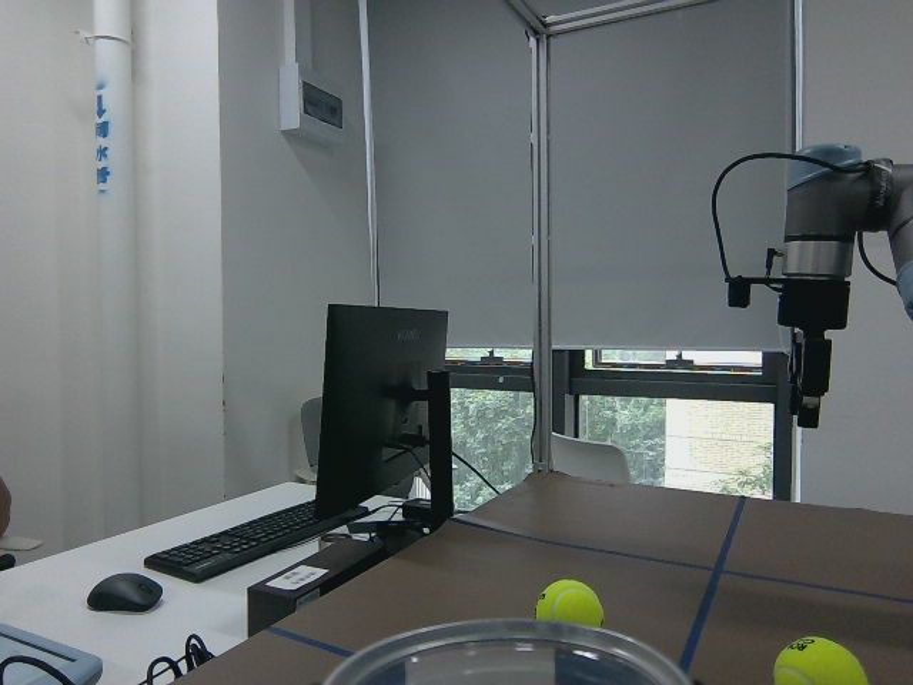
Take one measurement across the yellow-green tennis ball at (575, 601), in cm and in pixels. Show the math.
Real size ~ 5.8 cm
Edge pixels: (539, 597), (600, 605)
Apparent size = sqrt((600 - 539)**2 + (605 - 597)**2) = 62 px
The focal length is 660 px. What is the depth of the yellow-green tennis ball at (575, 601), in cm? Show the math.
Distance from the camera = focal length * real size / apparent size = 660 * 5.8 / 62 = 61.7 cm
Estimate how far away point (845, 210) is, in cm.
73.9
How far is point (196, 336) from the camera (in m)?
2.319
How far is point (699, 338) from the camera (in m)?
2.522
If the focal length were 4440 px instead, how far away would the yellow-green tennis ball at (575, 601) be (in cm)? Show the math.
Distance from the camera = focal length * real size / apparent size = 4440 * 5.8 / 62 = 415.4 cm
